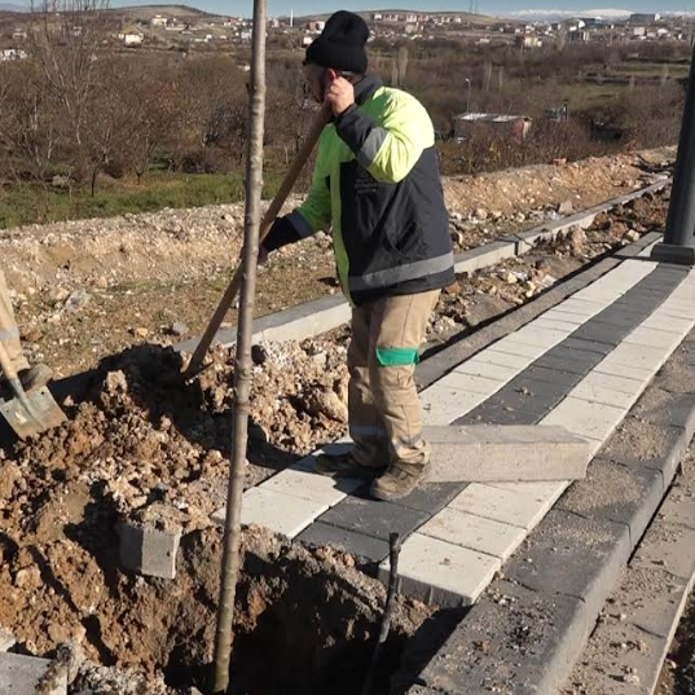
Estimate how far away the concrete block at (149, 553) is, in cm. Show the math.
Edge pixels: (118, 550), (179, 550)
Physical size ≈ 22.1 cm
Size in pixels = 179 − 118 = 61 px
Focal length ≈ 920 px
Depth = focal length × physical size / size in pixels = 920 × 22.1 / 61 = 333.3 cm
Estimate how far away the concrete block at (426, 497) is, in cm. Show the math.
Edge pixels: (387, 503), (466, 484)
Physical size ≈ 34.2 cm
Size in pixels = √((466 − 387)² + (503 − 484)²) = 81 px
Depth = focal length × physical size / size in pixels = 920 × 34.2 / 81 = 388.4 cm
